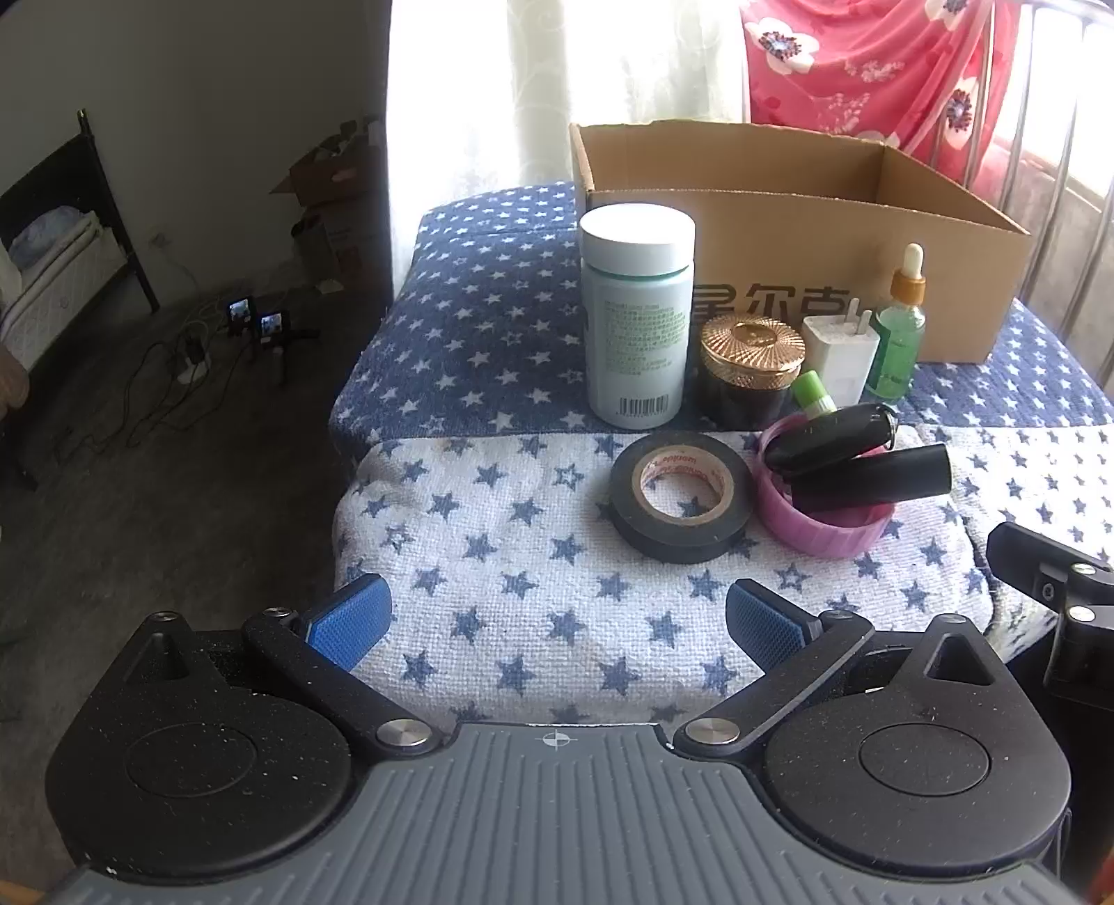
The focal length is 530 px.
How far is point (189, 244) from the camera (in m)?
1.38
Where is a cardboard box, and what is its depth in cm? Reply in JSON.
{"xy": [806, 221], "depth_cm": 21.8}
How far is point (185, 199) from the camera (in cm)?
126.9
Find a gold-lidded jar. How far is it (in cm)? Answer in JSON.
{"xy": [752, 356], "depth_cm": 23.1}
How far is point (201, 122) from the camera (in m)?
1.11
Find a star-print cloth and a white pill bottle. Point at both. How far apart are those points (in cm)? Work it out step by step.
Star-print cloth: at (528, 614), depth ≈ 19.4 cm
White pill bottle: at (636, 249), depth ≈ 18.9 cm
Gap across the image ≈ 14.5 cm
Depth gap = 19.4 − 18.9 = 0.5 cm
Distance = √(gap across the image² + depth gap²) = √(14.5² + 0.5²) = 14.5 cm
